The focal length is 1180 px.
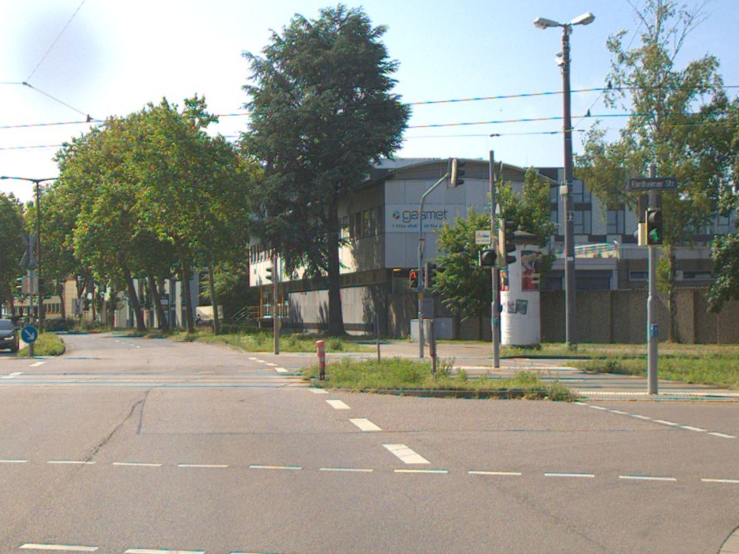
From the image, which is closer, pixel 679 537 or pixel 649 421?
pixel 679 537

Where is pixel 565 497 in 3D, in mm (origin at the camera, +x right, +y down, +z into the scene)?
(1575, 1697, 9706)

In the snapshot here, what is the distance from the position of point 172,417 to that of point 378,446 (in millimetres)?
4506

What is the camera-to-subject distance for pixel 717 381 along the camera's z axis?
23.5m

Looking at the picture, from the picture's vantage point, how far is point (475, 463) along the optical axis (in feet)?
38.5

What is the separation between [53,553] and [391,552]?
211cm

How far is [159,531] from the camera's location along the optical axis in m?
7.99

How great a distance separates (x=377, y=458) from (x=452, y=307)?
4476cm

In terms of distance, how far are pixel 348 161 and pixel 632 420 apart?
49937 mm

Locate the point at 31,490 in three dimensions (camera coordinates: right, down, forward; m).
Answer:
(-2.84, 1.71, 9.74)

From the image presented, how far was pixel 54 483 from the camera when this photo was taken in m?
10.2

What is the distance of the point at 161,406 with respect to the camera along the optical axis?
18166mm

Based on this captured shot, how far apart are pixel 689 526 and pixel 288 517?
2.86 m

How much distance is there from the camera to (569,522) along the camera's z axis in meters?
8.70

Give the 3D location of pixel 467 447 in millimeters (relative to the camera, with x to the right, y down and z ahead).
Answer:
(1065, 1777, 13014)

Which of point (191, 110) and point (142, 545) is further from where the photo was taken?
point (191, 110)

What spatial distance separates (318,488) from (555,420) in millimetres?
6793

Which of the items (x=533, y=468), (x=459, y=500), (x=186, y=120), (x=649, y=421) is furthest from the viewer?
(x=186, y=120)

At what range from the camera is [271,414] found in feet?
55.5

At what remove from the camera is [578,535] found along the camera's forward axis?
26.7 ft

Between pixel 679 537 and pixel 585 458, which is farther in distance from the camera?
pixel 585 458

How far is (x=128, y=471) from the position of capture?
11.1 m

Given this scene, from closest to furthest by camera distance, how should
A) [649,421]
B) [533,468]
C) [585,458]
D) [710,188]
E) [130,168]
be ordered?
[533,468]
[585,458]
[649,421]
[710,188]
[130,168]
